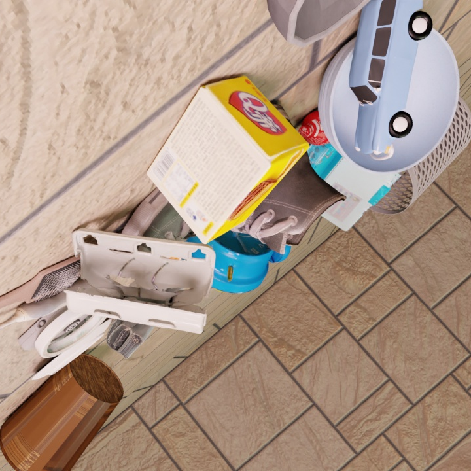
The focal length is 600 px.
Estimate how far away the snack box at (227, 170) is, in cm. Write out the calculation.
Edge pixels: (171, 205), (275, 106)
True span across the view ≈ 11.6 cm
Span in the image = √((275 - 171)² + (205 - 106)²) = 144 px
Distance from the camera = focal length × true span / span in the image = 600 × 11.6 / 144 = 48.3 cm
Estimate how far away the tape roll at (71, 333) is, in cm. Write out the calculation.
Edge pixels: (42, 357), (104, 317)
True span across the view ≈ 8.1 cm
Span in the image = √((104 - 42)² + (357 - 317)²) = 74 px
Distance from the camera = focal length × true span / span in the image = 600 × 8.1 / 74 = 65.7 cm
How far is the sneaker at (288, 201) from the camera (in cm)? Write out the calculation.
Edge pixels: (120, 232), (328, 184)
True span across the view ≈ 21.2 cm
Span in the image = √((328 - 120)² + (232 - 184)²) = 213 px
Distance from the camera = focal length × true span / span in the image = 600 × 21.2 / 213 = 59.7 cm
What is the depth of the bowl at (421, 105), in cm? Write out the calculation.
Edge pixels: (354, 38), (354, 163)
True span across the view ≈ 13.0 cm
Span in the image = 163 - 38 = 125 px
Distance from the camera = focal length × true span / span in the image = 600 × 13.0 / 125 = 62.4 cm
